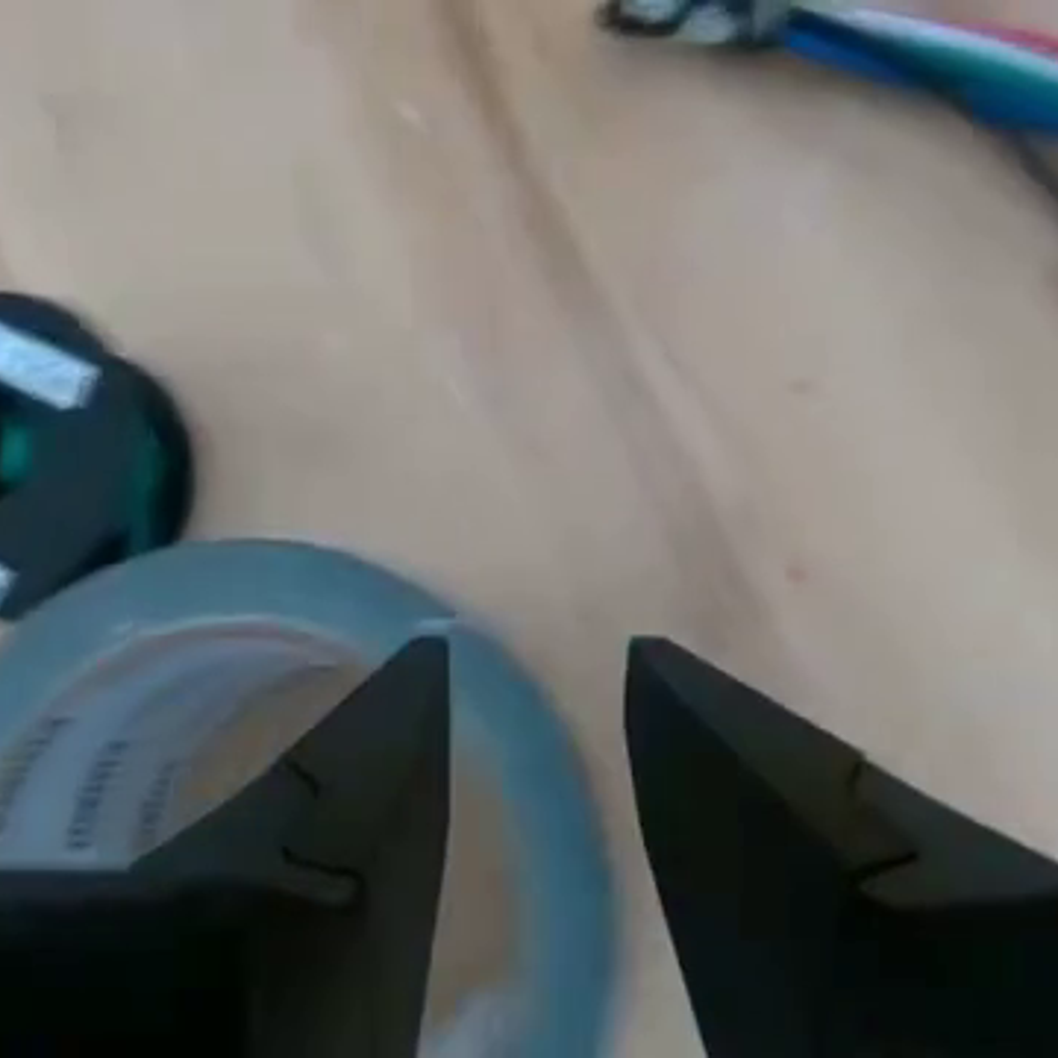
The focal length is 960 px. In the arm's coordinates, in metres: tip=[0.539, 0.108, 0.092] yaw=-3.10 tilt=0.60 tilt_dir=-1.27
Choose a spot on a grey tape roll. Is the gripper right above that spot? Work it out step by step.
Grey tape roll: at (86, 709)
Where the gripper would land: (579, 704)
Gap right in the picture ≈ -0.071 m
Gap up in the picture ≈ -0.003 m
Picture right, in the arm's axes = (cos(yaw), sin(yaw)) = (cos(-3.10), sin(-3.10)) = (-0.999, -0.042)
Picture up, in the arm's axes = (-sin(yaw), cos(yaw)) = (0.042, -0.999)
Move = gap right × picture right + gap up × picture up = -0.071 × (-0.999, -0.042) + (-0.003) × (0.042, -0.999) = (0.071, 0.006) m
Goal = tip + move = (0.539, 0.108) + (0.071, 0.006) = (0.610, 0.114) m
Distance to move = √(0.071² + 0.006²) = 0.071 m
Lined up (within 0.02 m)? 0.071 ≥ 0.02, so no
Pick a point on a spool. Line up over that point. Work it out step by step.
Spool: at (7, 483)
Where the gripper would land: (579, 704)
Gap right in the picture ≈ -0.111 m
Gap up in the picture ≈ 0.043 m
Picture right, in the arm's axes = (cos(yaw), sin(yaw)) = (cos(-3.10), sin(-3.10)) = (-0.999, -0.042)
Picture up, in the arm's axes = (-sin(yaw), cos(yaw)) = (0.042, -0.999)
Move = gap right × picture right + gap up × picture up = -0.111 × (-0.999, -0.042) + 0.043 × (0.042, -0.999) = (0.113, -0.038) m
Goal = tip + move = (0.539, 0.108) + (0.113, -0.038) = (0.652, 0.070) m
Distance to move = √(0.113² + (-0.038)²) = 0.119 m
Lined up before moving (within 0.02 m)? 0.119 ≥ 0.02, so no
